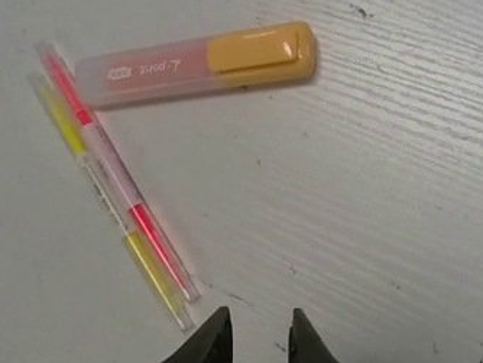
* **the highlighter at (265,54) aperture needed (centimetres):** 2
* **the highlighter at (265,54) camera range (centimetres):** 24
